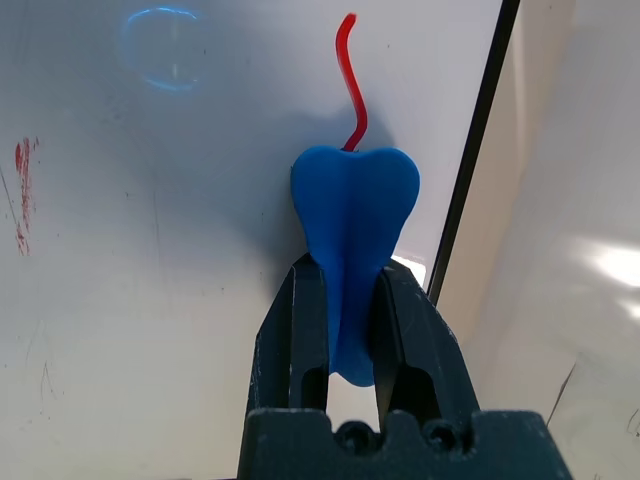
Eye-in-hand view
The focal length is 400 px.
The distance from the camera to the eraser at [355, 210] is 0.11m.
The spot at [172, 423] has a depth from the camera of 0.15m.
Between the spot at [343, 60] and the spot at [197, 373], the object deeper in the scene is the spot at [197, 373].
The distance from the camera to the spot at [112, 236] is 0.12m.
The segment joining the eraser at [355, 210] and the spot at [172, 423] has a length of 0.11m.
